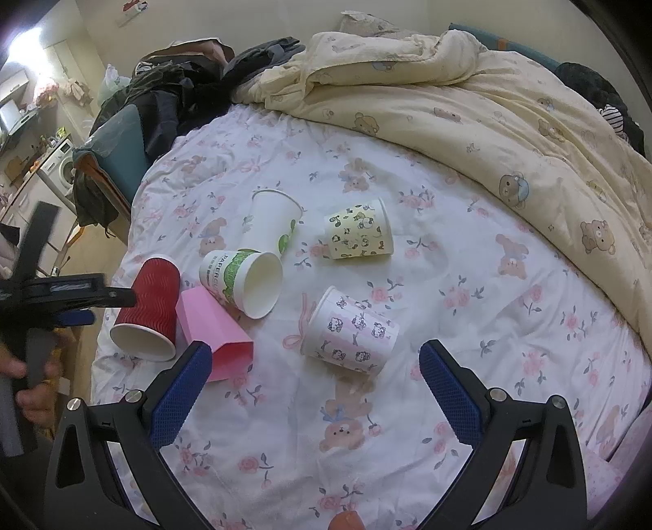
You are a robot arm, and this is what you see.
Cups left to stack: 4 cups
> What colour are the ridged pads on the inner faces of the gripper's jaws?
The ridged pads are dark blue.
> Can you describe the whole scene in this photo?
Several cups in different colours and patterns lie scattered on a bed with a floral, bear-print sheet, and a cream duvet is pushed toward the back. A black gripper reaches in from the bottom edge, and a hand holding a black device shows at the left. Dark clothes are piled at the far left side of the bed, with a room and a white front-loading appliance beyond.
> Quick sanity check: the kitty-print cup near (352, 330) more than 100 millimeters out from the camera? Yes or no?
yes
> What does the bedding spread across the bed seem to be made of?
The bedding seems to be made of soft woven fabric.
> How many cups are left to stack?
There are 4 cups left to stack.
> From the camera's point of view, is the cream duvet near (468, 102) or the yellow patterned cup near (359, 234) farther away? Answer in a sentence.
Between the yellow patterned cup near (359, 234) and the cream duvet near (468, 102), the more distant from the lens is the cream duvet.
